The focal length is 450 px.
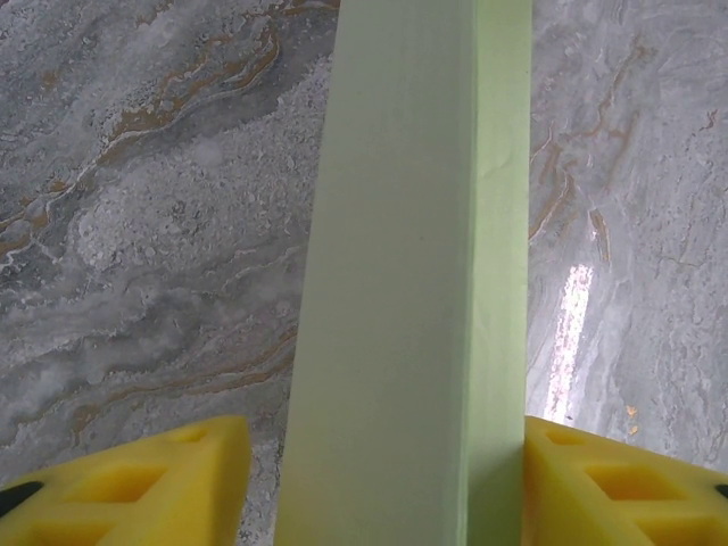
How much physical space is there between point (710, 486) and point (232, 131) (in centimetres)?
19.2

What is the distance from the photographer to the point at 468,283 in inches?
3.03

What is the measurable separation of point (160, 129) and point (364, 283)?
15.1cm

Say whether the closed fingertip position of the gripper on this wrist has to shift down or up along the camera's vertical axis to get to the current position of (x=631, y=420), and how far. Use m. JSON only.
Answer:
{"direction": "down", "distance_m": 0.027}

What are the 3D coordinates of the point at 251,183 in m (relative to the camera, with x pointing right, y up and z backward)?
(-0.050, 0.038, -0.189)

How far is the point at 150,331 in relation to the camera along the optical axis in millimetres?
172

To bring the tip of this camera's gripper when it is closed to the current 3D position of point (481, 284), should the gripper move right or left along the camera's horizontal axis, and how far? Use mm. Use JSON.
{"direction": "right", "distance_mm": 18}

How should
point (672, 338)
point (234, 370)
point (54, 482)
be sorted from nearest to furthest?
1. point (54, 482)
2. point (234, 370)
3. point (672, 338)

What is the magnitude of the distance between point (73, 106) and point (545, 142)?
209 millimetres

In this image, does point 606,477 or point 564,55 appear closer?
point 606,477

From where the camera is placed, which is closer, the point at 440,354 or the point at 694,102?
the point at 440,354

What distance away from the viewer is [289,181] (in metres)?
0.191

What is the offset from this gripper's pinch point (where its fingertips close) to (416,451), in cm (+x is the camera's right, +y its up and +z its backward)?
(0.6, 0.6, 2.0)

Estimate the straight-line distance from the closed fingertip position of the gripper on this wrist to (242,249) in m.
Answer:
0.114

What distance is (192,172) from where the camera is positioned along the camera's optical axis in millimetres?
187

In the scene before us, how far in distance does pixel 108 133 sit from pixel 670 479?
215 millimetres

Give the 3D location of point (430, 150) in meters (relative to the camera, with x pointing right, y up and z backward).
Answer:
(0.012, 0.023, -0.084)

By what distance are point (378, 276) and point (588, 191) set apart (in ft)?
0.535

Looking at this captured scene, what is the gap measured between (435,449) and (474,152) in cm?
5.2

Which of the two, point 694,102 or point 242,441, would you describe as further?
point 694,102

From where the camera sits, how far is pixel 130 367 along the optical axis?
0.554 ft

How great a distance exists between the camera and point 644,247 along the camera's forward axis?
0.666 ft

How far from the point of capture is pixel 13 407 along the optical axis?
0.530ft

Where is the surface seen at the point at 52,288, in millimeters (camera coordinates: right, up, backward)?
(-123, -6, -171)

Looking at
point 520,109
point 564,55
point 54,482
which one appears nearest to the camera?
point 54,482

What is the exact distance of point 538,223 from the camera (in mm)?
200

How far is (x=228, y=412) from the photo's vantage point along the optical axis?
170 millimetres
